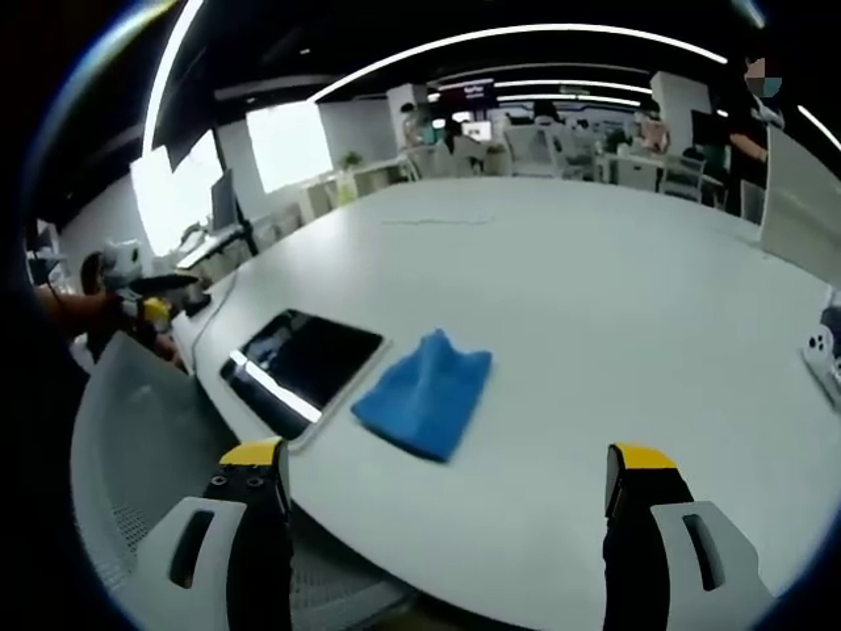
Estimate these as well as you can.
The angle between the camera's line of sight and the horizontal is 35 degrees.
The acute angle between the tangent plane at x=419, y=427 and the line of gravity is 88 degrees.
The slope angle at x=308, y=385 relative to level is 0 degrees.
